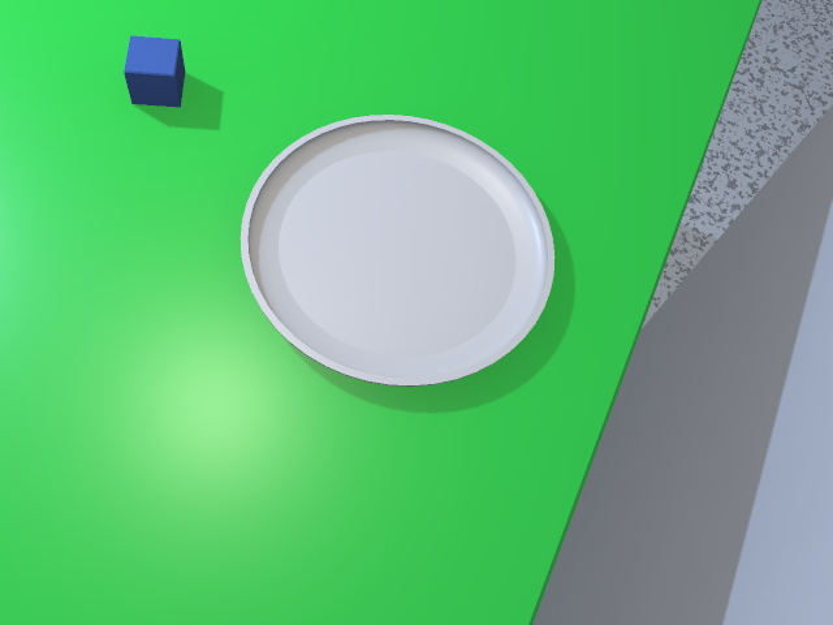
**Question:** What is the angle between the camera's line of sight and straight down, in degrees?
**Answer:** 28

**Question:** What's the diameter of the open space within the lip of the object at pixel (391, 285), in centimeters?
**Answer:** 15.1

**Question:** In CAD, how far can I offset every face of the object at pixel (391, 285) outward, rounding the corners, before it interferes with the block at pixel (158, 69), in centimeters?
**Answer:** 6.5

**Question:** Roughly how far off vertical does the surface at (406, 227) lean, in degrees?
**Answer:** 90

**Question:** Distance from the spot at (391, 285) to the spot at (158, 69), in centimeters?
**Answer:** 16.5

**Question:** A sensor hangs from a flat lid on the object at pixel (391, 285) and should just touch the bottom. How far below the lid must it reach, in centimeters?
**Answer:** 0.9

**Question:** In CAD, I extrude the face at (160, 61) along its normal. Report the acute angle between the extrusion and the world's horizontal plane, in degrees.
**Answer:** 90

